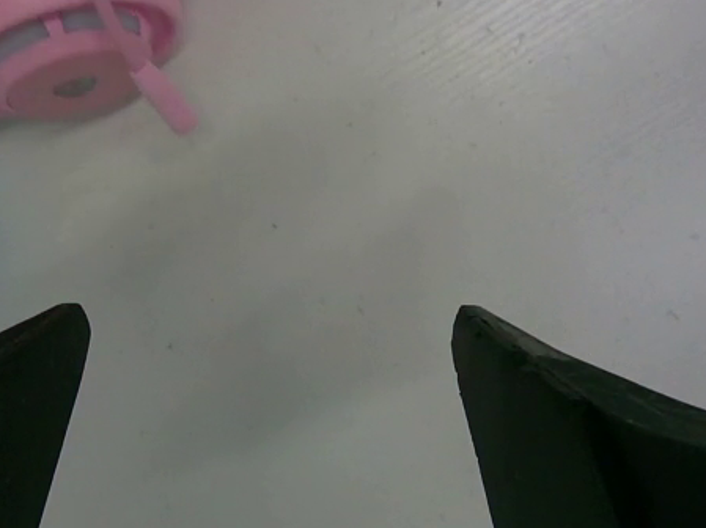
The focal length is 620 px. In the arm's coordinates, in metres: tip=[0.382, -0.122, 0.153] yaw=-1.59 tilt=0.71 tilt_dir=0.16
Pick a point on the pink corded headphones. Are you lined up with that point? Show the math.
Pink corded headphones: at (43, 10)
Where the gripper would land if lowered straight down: (327, 224)
Error right in the image: about -0.084 m
Error up in the image: about 0.083 m
Image right, in the arm's axes = (cos(yaw), sin(yaw)) = (cos(-1.59), sin(-1.59)) = (-0.019, -1.000)
Image up, in the arm's axes = (-sin(yaw), cos(yaw)) = (1.000, -0.019)
Move = error right * image right + error up * image up = -0.084 * (-0.019, -1.000) + 0.083 * (1.000, -0.019) = (0.085, 0.082) m
New position = tip + move = (0.382, -0.122) + (0.085, 0.082) = (0.467, -0.040) m
Distance to move = sqrt(0.085^2 + 0.082^2) = 0.118 m
Lined up (within 0.02 m)? 0.118 >= 0.02, so no
